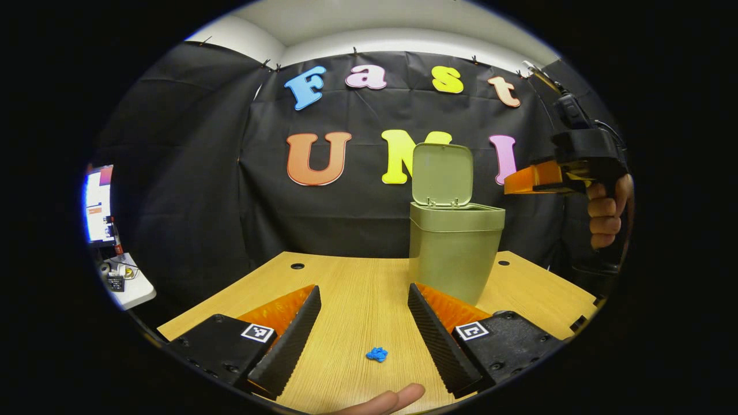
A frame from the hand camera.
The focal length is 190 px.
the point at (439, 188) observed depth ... 46.8 cm
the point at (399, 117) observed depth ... 77.4 cm
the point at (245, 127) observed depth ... 69.7 cm
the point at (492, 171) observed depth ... 74.2 cm
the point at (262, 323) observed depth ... 7.5 cm
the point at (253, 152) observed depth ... 72.8 cm
